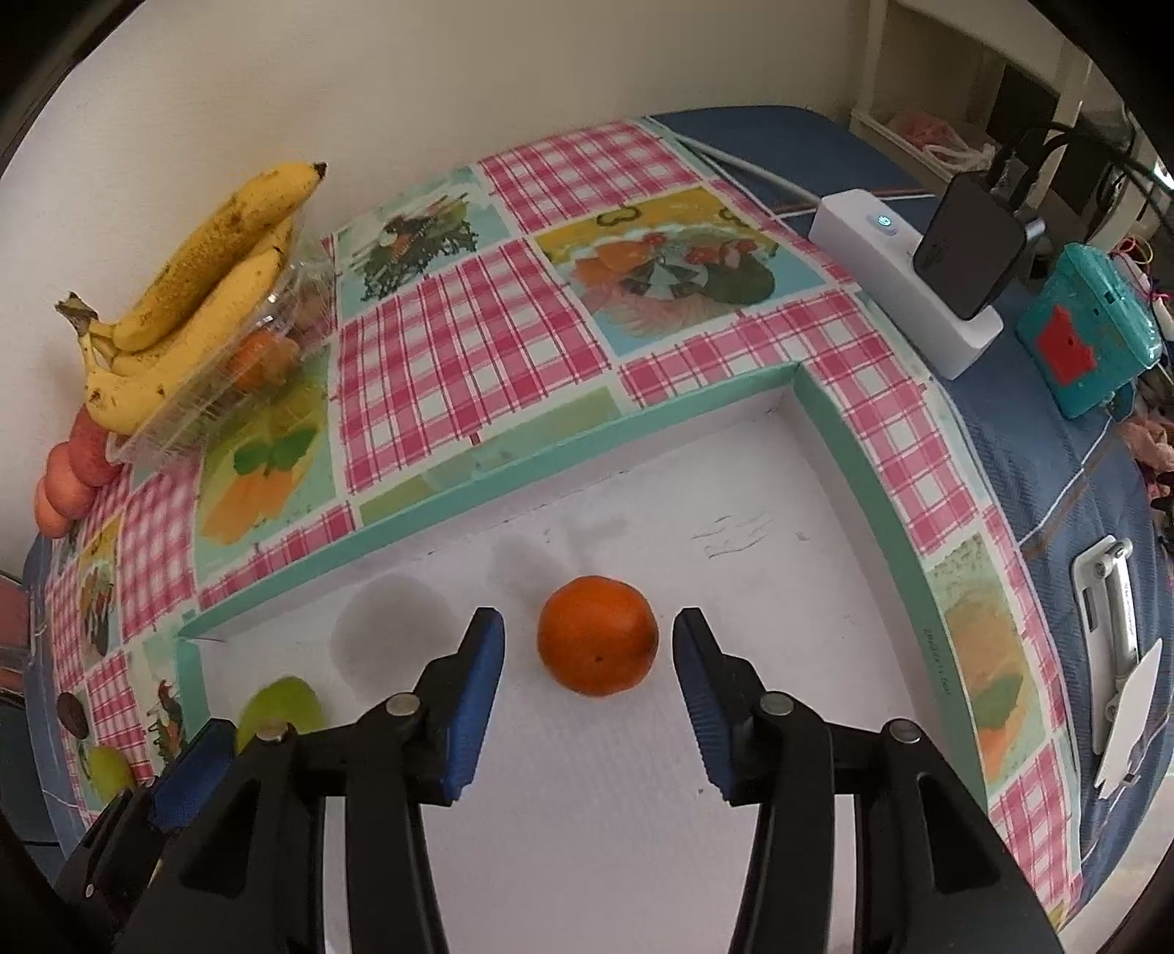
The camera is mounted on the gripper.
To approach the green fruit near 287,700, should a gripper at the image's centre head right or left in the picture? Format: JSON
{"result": "left"}
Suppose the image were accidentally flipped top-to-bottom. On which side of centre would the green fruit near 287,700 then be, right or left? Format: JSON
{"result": "left"}
